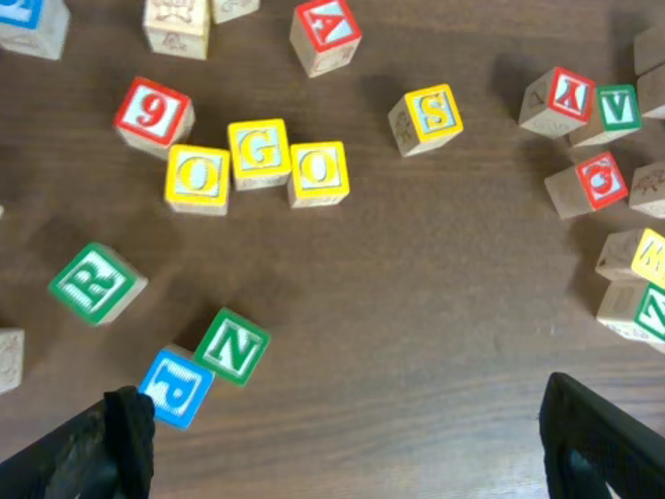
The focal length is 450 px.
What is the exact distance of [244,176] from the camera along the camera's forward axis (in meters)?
0.241

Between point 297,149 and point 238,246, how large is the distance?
0.219ft

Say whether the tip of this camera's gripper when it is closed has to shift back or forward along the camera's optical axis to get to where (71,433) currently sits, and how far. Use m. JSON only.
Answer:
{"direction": "back", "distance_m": 0.018}

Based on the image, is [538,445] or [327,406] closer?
[327,406]

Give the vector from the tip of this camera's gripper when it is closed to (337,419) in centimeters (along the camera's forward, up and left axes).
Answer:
(17.2, -6.7, -0.4)

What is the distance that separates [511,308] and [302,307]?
139 mm

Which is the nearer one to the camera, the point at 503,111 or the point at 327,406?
the point at 327,406

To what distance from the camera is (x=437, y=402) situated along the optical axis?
280 millimetres

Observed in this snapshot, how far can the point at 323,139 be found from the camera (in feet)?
0.928

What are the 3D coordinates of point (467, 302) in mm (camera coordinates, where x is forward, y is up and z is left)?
(291, -34, -87)

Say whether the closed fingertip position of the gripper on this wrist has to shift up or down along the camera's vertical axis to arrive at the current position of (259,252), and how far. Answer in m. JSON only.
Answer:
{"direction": "up", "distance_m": 0.032}

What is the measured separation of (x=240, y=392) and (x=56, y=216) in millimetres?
142

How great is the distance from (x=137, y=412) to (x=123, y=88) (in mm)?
228

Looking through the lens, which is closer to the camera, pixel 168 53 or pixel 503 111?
pixel 168 53

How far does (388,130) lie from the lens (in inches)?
11.52

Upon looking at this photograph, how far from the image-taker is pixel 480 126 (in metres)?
0.306

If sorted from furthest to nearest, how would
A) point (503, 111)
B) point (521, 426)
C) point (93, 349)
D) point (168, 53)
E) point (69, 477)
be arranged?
point (503, 111)
point (521, 426)
point (168, 53)
point (93, 349)
point (69, 477)

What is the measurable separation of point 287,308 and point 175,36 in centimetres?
16.6

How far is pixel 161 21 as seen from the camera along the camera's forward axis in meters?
0.240

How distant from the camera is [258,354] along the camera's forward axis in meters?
0.232

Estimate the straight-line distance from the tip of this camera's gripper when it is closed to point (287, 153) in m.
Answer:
0.175

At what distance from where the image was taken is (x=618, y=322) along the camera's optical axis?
0.960 feet

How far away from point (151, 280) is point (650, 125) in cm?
36.7

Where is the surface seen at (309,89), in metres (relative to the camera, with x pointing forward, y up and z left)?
(0.285, 0.101, 0.014)

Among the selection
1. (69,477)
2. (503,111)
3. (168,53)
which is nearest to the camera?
(69,477)

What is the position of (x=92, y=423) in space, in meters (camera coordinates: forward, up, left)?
(0.082, -0.032, 0.044)

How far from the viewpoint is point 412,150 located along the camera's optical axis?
0.279m
